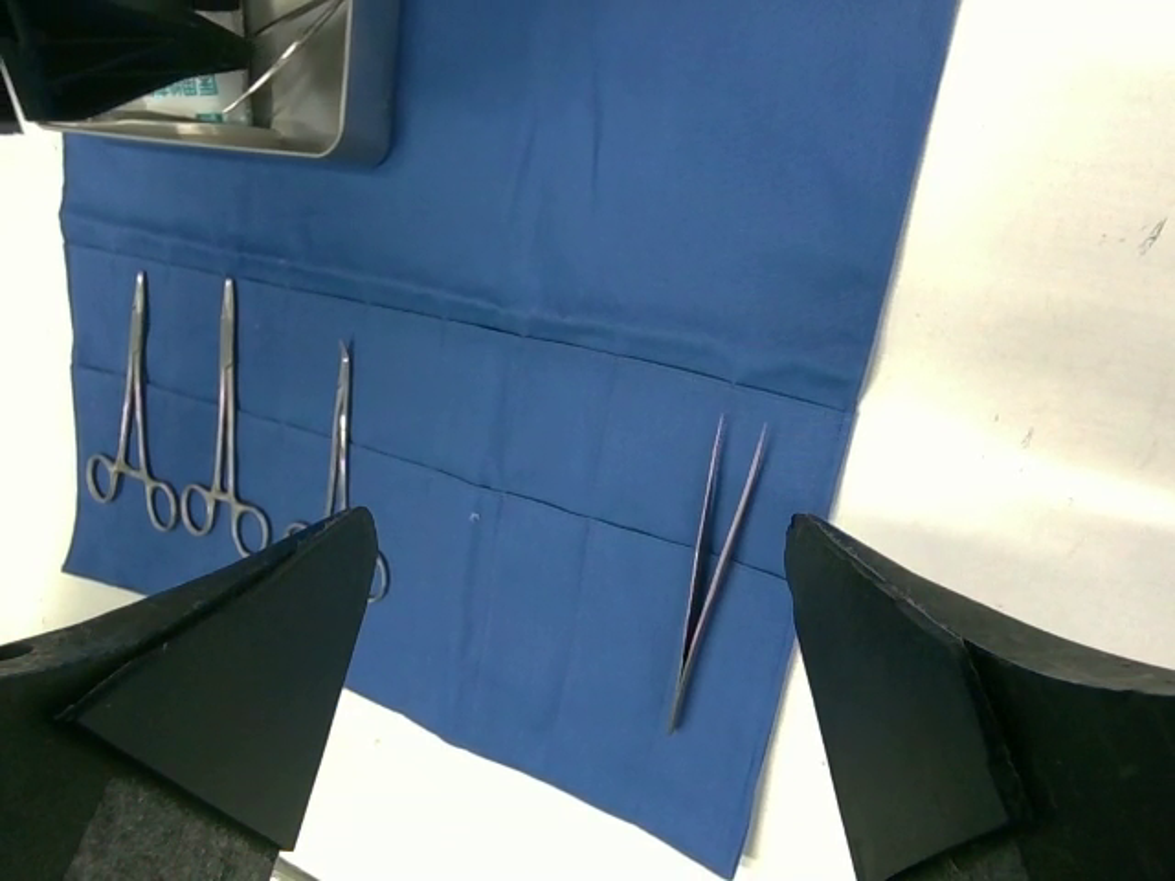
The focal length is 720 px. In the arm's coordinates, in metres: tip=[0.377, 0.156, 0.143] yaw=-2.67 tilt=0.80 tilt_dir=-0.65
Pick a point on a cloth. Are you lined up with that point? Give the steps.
Cloth: pixel (621, 234)
Spot straight below the gripper: (735, 433)
Gap right in the image ~ -0.044 m
Gap up in the image ~ 0.073 m
Image right, in the arm's axes = (cos(yaw), sin(yaw)) = (cos(-2.67), sin(-2.67)) = (-0.891, -0.454)
Image up, in the arm's axes = (-sin(yaw), cos(yaw)) = (0.454, -0.891)
Move = gap right * image right + gap up * image up = -0.044 * (-0.891, -0.454) + 0.073 * (0.454, -0.891) = (0.072, -0.045) m
Target = tip + move = (0.377, 0.156) + (0.072, -0.045) = (0.449, 0.111) m
Length of the move = sqrt(0.072**2 + (-0.045)**2) = 0.085 m
Lined up (within 0.02 m)? 0.085 >= 0.02, so no
